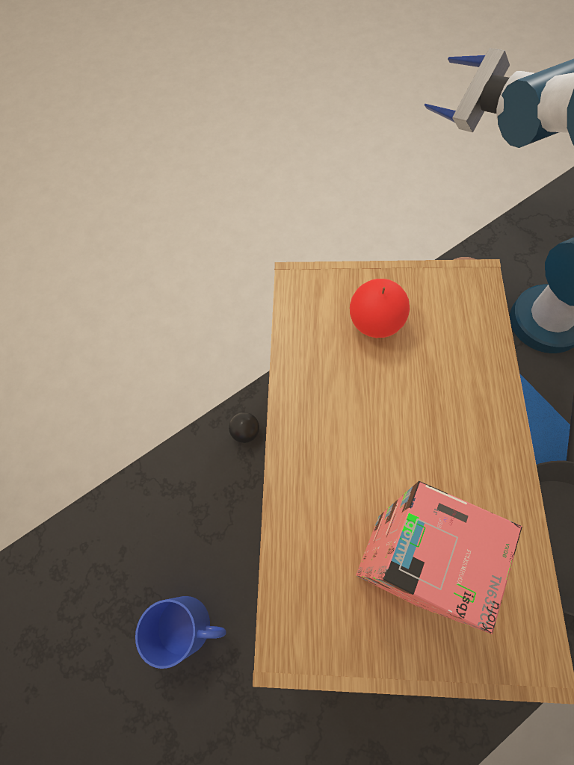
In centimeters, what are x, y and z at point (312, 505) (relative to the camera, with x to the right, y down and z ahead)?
(2.7, 13.2, 48.3)

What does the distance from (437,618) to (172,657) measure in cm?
46.5

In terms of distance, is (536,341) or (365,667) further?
(536,341)

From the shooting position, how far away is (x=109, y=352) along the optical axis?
1.911 m

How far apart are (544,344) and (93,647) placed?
3.176ft

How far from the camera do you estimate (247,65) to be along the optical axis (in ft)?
8.486

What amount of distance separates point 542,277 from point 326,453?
2.419 ft

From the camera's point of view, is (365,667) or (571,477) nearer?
(365,667)

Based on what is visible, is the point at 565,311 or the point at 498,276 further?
the point at 565,311

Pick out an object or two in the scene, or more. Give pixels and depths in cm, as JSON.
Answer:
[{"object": "box", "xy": [442, 556], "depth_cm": 26.6}]

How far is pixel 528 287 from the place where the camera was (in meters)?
0.947

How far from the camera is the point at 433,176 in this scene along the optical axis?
2.174m

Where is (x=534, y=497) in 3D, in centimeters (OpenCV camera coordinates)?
(26.0, 12.1, 47.2)

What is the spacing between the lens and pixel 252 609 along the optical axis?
0.745 m

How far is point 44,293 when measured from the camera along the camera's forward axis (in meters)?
2.054

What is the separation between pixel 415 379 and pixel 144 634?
0.554 metres

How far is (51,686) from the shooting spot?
0.721m

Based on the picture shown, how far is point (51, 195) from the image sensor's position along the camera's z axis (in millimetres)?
2288
